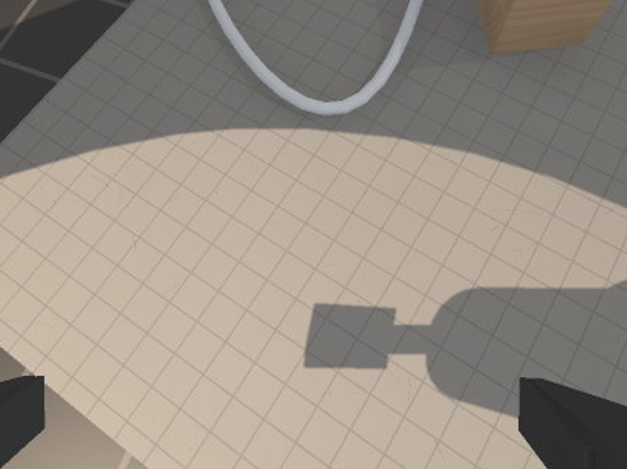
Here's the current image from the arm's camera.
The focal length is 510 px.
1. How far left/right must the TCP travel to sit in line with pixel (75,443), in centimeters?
left: 9.1
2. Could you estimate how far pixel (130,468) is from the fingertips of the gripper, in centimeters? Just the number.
13.0
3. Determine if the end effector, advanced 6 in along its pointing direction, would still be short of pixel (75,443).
nope
